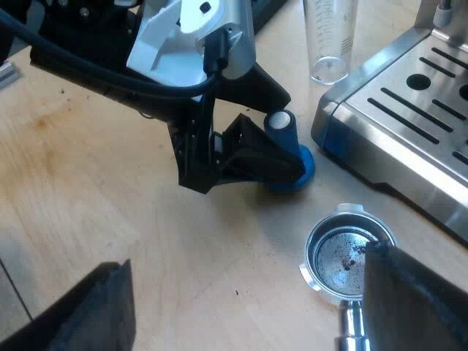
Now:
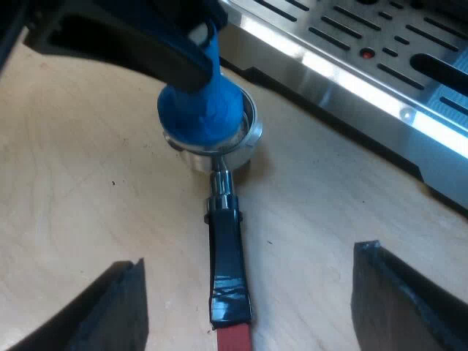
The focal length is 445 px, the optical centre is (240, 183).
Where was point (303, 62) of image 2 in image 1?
[446, 191]
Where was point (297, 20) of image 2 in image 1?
[439, 143]
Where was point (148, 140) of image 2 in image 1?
[271, 247]
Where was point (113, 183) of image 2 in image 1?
[237, 292]
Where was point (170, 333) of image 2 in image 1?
out of view
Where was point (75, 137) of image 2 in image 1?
[201, 237]
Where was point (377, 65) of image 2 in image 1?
out of view
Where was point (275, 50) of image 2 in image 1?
[413, 173]
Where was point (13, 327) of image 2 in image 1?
out of view
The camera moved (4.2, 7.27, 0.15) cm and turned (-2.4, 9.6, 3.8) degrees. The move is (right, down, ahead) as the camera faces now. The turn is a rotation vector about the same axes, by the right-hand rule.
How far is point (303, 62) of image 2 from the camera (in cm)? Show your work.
Same point in image 1: (446, 191)
Lens distortion: small
Corrected for the turn = (446, 191) rotated by (2.4, -9.6, -3.8) degrees = (361, 162)
Shift in y = 162 − 62 = 100 px
Pixels from centre = 162 − 183 = -21 px
Depth = (focal length × move down − pixels from centre × move ahead) / shift = (445 × 7.27 − (-21) × 0.15) / 100 = (3235.15 − (-3.15)) / 100 = 3238.3 / 100 = 32.4 cm
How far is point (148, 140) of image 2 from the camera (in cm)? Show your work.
Same point in image 1: (271, 247)
Lens distortion: small
Corrected for the turn = (271, 247) rotated by (2.4, -9.6, -3.8) degrees = (200, 228)
Shift in y = 228 − 140 = 88 px
Pixels from centre = 228 − 183 = 45 px
Depth = (focal length × move down − pixels from centre × move ahead) / shift = (445 × 7.27 − 45 × 0.15) / 88 = (3235.15 − 6.75) / 88 = 3228.4 / 88 = 36.7 cm
